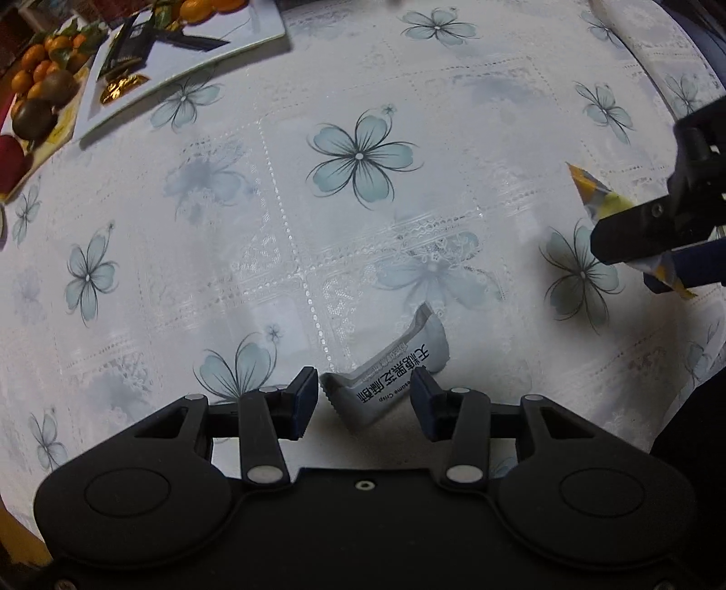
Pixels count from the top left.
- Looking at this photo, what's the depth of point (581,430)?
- Approx. 7 centimeters.
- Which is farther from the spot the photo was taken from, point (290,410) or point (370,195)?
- Point (370,195).
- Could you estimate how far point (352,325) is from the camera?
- Approx. 21 centimeters.
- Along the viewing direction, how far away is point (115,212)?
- Approx. 23 centimeters.
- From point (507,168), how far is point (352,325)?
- Approx. 16 centimeters.
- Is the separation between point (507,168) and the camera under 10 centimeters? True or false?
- False.
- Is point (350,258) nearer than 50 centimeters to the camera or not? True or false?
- True.
